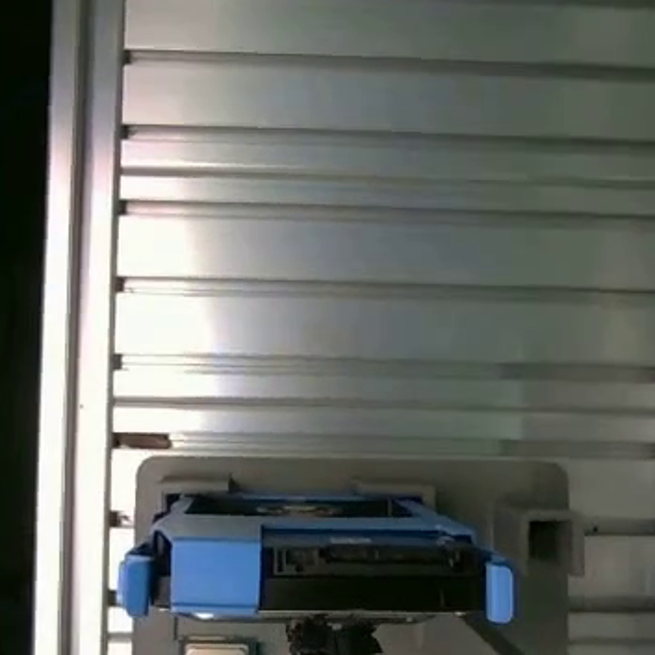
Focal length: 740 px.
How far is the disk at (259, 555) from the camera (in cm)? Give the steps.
Actual size ≈ 11.2 cm
Endpoints: (127, 554), (502, 558)
Size in the image = √((502 - 127)² + (558 - 554)²) = 375 px
Depth = focal length × actual size / size in the image = 740 × 11.2 / 375 = 22.1 cm
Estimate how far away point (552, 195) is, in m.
0.38
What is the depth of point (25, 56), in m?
1.22
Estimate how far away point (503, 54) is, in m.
0.39
